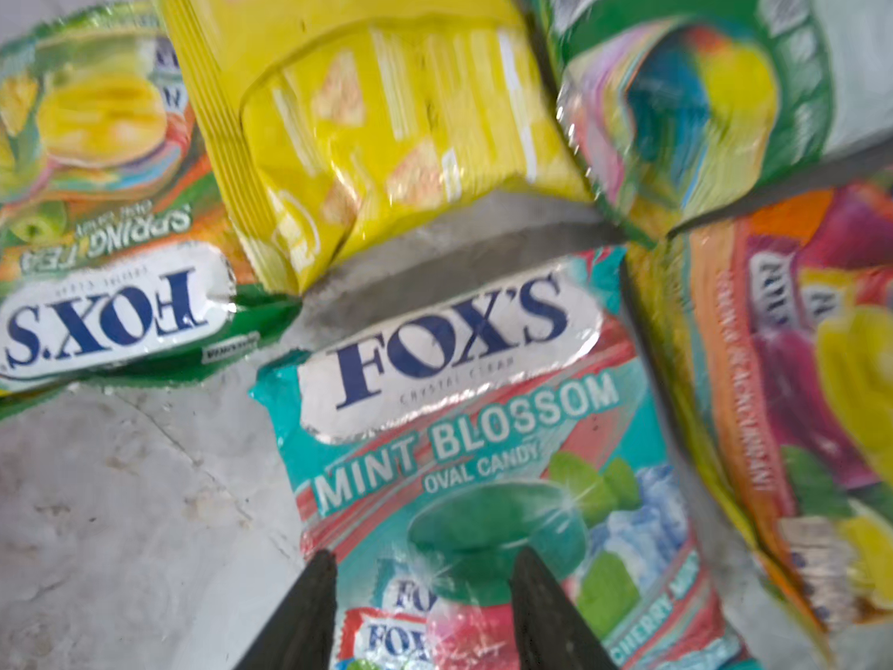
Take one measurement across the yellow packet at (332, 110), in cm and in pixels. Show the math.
True span: about 10.8 cm
Opposite edges: (209, 151), (529, 47)
Apparent span = sqrt((529 - 209)^2 + (151 - 47)^2) = 336 px
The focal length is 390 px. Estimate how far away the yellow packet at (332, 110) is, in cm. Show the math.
Distance from the camera = focal length * true span / apparent span = 390 * 10.8 / 336 = 12.5 cm
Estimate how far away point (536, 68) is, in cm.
13.2
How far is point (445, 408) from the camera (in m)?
0.12
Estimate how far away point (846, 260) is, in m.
0.13
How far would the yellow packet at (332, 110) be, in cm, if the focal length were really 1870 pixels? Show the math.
Distance from the camera = focal length * true span / apparent span = 1870 * 10.8 / 336 = 60.1 cm
